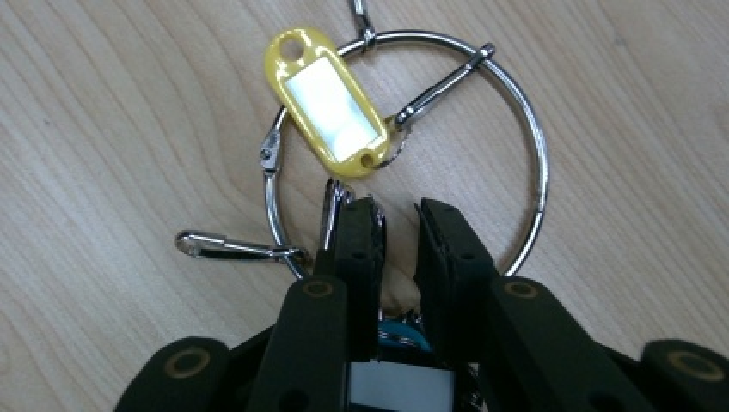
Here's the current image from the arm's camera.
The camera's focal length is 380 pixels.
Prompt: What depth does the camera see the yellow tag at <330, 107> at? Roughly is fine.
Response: 11 centimetres

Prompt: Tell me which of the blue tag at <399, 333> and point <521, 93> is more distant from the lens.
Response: Point <521, 93>

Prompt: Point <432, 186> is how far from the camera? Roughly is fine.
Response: 12 centimetres

